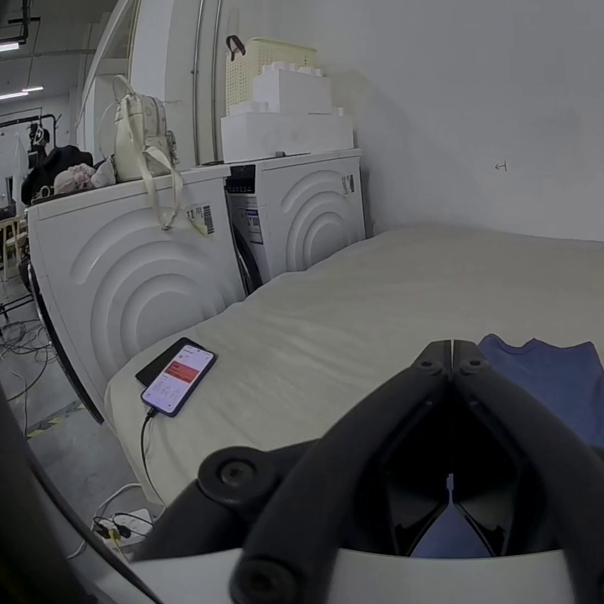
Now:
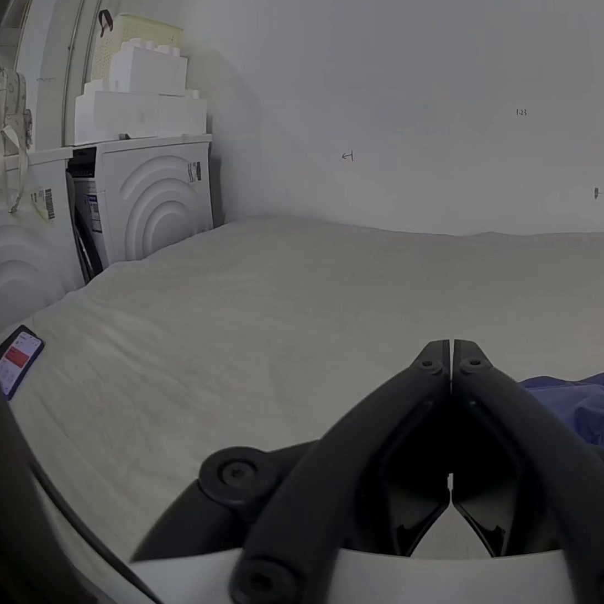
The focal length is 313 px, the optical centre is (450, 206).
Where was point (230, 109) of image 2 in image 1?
[375, 124]
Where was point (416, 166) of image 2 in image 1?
[568, 175]
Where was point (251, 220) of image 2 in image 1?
[402, 229]
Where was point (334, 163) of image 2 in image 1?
[487, 174]
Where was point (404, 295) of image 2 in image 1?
[584, 301]
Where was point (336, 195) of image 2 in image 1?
[490, 204]
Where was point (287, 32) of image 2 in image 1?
[427, 50]
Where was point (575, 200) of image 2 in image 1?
out of view
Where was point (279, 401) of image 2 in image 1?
hidden
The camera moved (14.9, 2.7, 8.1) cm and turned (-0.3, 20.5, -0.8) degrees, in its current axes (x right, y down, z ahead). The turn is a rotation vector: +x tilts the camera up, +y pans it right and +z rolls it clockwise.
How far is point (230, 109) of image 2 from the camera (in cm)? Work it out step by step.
Same point in image 1: (375, 124)
Lens distortion: too large to triangulate
Depth by eye ≈ 109.4 cm
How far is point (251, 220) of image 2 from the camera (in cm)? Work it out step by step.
Same point in image 1: (402, 229)
Lens distortion: too large to triangulate
Depth by eye ≈ 102.8 cm
